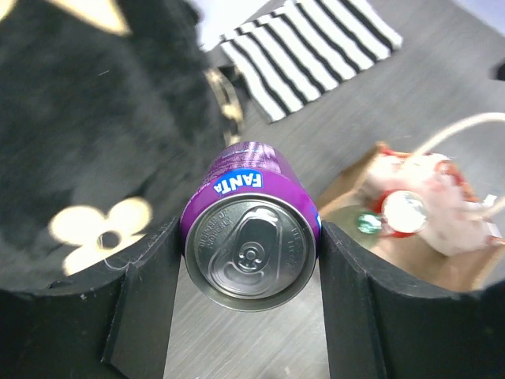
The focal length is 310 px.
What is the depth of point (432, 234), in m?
0.47
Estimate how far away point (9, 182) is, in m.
0.26
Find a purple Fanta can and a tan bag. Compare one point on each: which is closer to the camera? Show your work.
Purple Fanta can: at (251, 220), depth: about 12.2 cm
Tan bag: at (472, 249), depth: about 39.5 cm
Compare the depths: 12.2 < 39.5
Answer: purple Fanta can
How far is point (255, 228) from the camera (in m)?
0.12
